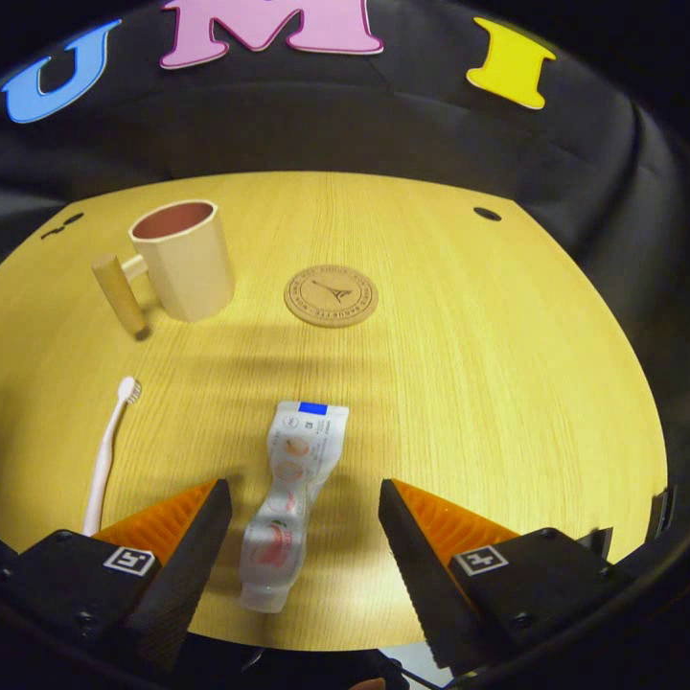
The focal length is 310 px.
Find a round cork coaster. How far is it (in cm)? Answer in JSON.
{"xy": [331, 295], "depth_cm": 28.6}
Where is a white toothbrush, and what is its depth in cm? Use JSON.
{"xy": [106, 460], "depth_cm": 18.1}
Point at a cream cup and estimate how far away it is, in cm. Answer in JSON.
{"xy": [179, 257], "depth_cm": 21.4}
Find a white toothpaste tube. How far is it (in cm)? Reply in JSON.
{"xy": [290, 498], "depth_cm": 15.4}
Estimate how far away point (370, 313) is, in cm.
27.2
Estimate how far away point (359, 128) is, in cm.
40.1
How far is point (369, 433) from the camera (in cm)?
20.4
